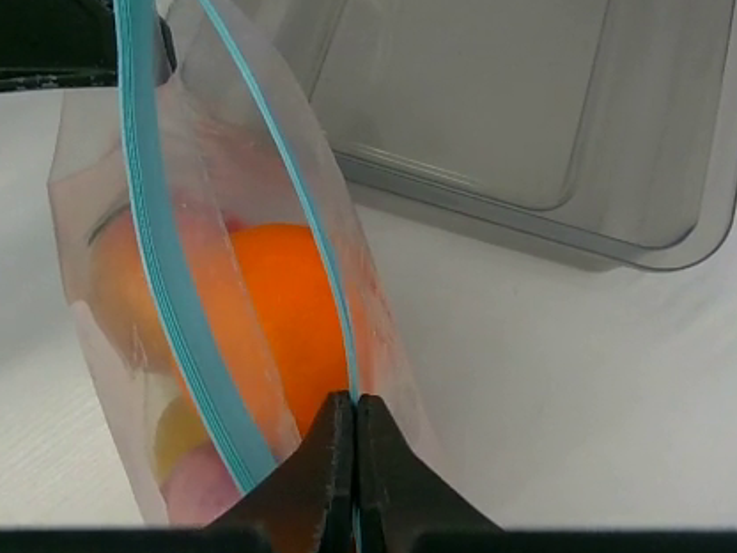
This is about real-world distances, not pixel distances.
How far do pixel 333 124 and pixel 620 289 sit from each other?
20.8cm

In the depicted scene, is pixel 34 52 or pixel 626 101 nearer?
pixel 34 52

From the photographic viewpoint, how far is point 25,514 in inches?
14.42

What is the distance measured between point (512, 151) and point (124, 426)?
0.956 feet

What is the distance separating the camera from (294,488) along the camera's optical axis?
0.091 m

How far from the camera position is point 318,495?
0.290 feet

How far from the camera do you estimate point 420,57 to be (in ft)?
1.554

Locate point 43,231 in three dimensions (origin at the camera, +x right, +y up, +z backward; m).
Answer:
(-0.197, 0.027, -0.419)

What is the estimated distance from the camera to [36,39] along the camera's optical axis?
0.171 meters

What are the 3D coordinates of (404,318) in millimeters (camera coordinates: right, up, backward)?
(22, -25, -415)

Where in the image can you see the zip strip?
(163, 273)

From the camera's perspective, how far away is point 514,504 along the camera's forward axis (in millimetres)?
384

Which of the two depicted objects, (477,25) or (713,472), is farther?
(477,25)

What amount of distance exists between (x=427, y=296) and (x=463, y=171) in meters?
0.088

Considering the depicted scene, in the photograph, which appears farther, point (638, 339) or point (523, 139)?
point (523, 139)

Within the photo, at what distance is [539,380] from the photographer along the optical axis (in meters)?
0.408

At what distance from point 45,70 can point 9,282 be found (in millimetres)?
273

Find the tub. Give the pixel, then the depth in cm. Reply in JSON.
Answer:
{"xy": [551, 62], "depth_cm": 47.9}

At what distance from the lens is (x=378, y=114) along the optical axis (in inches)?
18.03
